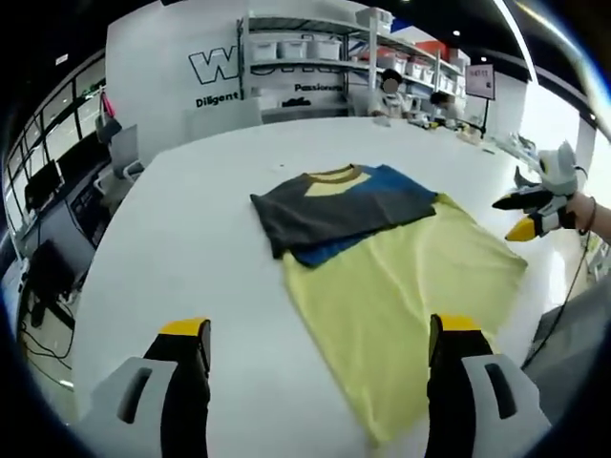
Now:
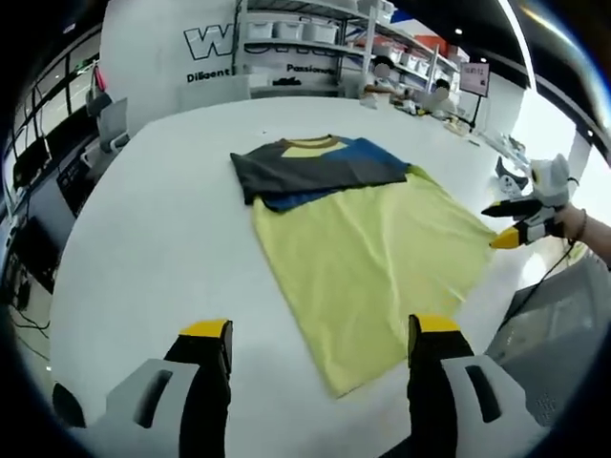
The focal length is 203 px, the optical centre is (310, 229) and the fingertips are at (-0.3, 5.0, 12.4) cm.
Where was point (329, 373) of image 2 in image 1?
[371, 428]
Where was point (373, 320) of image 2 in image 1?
[411, 370]
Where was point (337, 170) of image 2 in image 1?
[365, 209]
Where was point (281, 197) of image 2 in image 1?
[311, 250]
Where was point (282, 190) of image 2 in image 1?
[312, 240]
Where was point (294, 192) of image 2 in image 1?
[324, 241]
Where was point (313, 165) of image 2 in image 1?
[339, 205]
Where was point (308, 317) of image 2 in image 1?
[350, 379]
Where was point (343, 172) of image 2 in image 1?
[371, 211]
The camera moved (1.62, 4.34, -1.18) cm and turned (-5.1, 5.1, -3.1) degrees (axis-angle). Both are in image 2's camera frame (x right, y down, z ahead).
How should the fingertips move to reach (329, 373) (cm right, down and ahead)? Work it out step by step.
In image 1: (371, 428)
Lens distortion: too large to triangulate
Estimated depth ~ 13.0 cm
Right of the camera ~ 1.5 cm
Down from the camera ~ 11.4 cm
From the fingertips = (right, down, depth) - fingertips = (1.5, 11.4, 13.0) - (-0.3, 5.0, 12.4) = (1.8, 6.4, 0.6) cm
Between the fingers? no
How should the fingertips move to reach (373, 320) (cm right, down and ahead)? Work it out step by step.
In image 1: (411, 370)
Lens distortion: too large to triangulate
Estimated depth ~ 16.5 cm
Right of the camera ~ 5.7 cm
Down from the camera ~ 8.3 cm
From the fingertips = (right, down, depth) - fingertips = (5.7, 8.3, 16.5) - (-0.3, 5.0, 12.4) = (6.0, 3.3, 4.1) cm
Between the fingers? no
